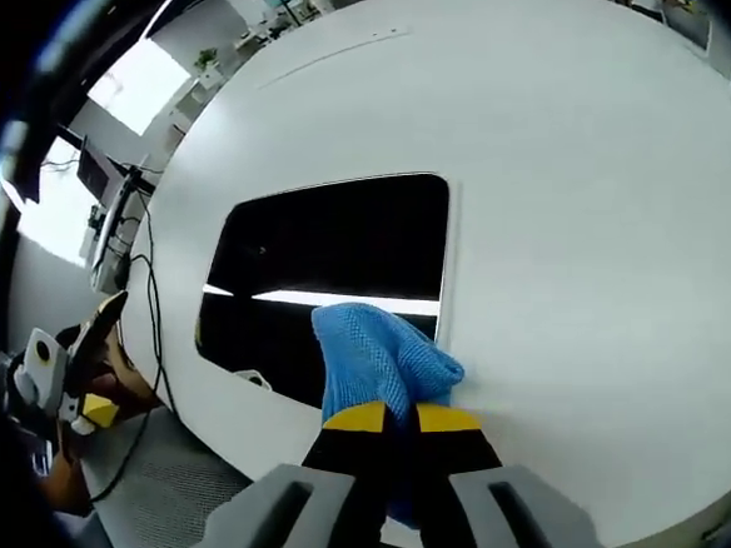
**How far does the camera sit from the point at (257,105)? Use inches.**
14.9

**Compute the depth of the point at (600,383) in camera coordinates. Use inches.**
3.4

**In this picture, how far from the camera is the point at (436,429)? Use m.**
0.078

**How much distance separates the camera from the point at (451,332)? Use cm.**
13.0

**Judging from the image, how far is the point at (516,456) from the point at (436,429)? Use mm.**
68

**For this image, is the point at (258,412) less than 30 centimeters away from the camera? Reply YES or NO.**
YES

